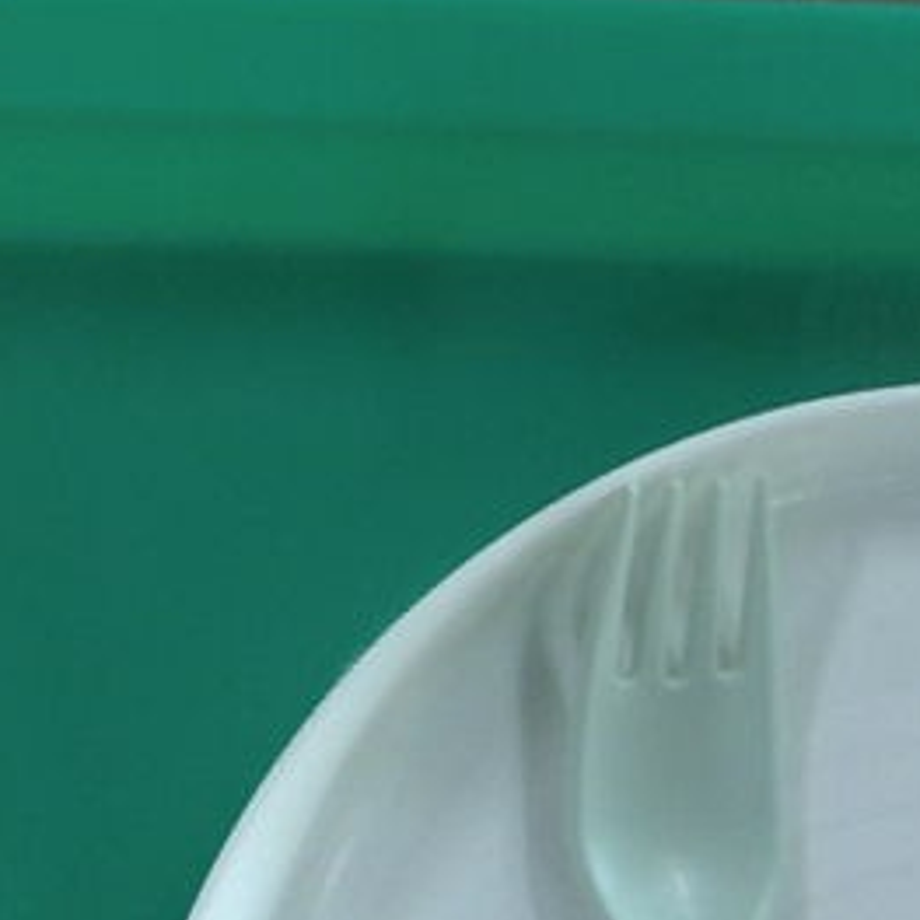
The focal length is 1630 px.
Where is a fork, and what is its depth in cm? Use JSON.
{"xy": [680, 750], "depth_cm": 18.2}
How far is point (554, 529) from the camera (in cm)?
18.0
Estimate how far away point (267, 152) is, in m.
0.177
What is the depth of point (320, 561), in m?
0.192
